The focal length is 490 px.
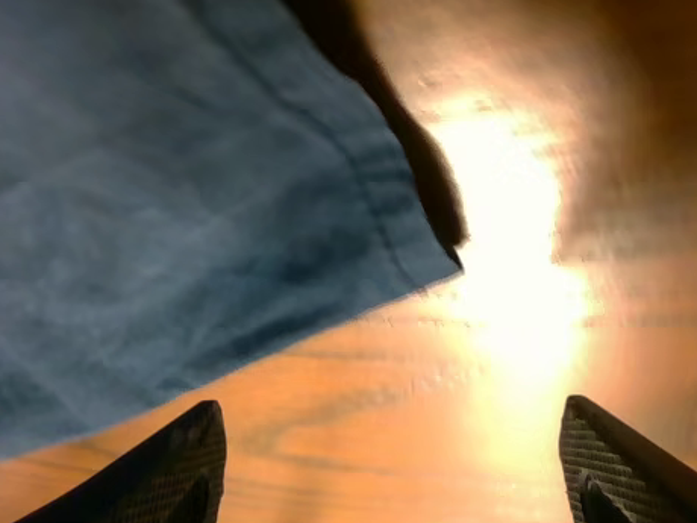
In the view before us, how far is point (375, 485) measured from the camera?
18.8cm

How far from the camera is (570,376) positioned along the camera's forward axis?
0.123 meters

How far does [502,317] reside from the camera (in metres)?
0.116

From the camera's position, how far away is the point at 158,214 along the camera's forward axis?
0.392 ft

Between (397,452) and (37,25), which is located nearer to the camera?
(37,25)

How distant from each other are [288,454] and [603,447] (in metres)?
0.138

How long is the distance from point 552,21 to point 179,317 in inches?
4.55

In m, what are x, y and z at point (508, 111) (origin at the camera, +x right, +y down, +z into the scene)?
(0.028, -0.027, 0.085)

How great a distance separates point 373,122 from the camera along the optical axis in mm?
92

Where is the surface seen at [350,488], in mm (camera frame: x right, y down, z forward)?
(1, 90, 195)

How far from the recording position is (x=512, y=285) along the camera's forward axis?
10.9 centimetres

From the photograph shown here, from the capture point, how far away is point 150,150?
109 mm

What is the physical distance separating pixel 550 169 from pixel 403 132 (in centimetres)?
2.9

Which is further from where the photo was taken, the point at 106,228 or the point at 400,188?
the point at 106,228

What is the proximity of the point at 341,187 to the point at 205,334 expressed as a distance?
0.065m

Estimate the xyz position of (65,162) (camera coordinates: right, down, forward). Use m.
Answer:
(-0.064, -0.023, 0.118)

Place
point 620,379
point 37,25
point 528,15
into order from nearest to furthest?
point 528,15
point 37,25
point 620,379

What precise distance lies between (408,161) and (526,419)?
0.286ft

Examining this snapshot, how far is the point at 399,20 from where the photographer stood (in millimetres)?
80

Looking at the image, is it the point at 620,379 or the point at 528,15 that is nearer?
the point at 528,15

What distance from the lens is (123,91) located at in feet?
0.333

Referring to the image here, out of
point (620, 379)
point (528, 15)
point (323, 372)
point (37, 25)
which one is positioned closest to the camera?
point (528, 15)
